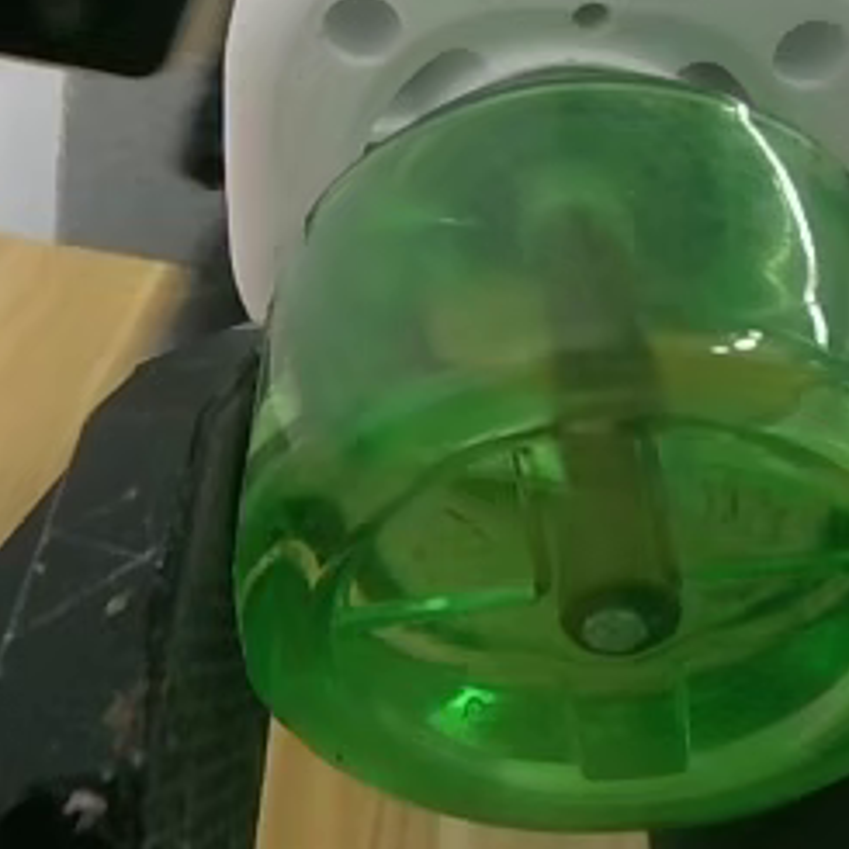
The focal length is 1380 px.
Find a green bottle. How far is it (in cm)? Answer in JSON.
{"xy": [618, 531], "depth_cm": 7.0}
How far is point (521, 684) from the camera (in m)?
0.077
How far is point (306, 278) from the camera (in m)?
0.084
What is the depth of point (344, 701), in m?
0.075
